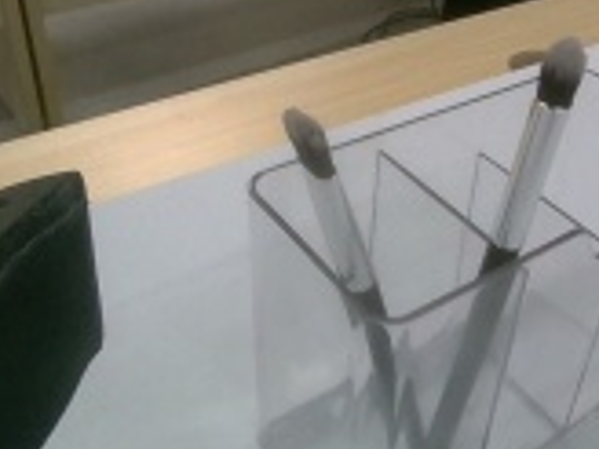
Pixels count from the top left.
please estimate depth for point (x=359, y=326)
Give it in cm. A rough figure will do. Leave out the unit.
17
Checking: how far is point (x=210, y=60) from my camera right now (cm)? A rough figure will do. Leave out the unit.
180
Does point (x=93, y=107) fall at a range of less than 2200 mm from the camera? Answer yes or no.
Yes
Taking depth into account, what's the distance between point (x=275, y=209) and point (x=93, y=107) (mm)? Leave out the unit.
1498
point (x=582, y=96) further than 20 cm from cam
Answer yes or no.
Yes
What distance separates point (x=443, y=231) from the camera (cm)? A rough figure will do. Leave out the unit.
20
